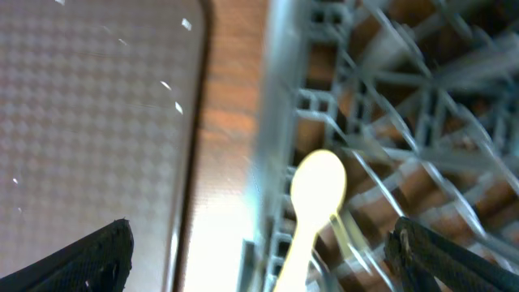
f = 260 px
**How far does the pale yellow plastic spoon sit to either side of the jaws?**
right: 42 millimetres

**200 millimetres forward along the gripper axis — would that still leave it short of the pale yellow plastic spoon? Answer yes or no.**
no

